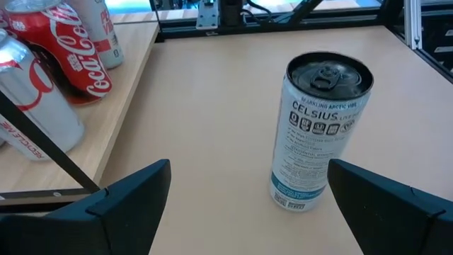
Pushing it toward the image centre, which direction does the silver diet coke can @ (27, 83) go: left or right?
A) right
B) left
A
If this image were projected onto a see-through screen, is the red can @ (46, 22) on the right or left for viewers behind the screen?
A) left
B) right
B
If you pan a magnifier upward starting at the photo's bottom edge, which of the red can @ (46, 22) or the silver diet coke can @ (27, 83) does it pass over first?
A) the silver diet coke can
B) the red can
A
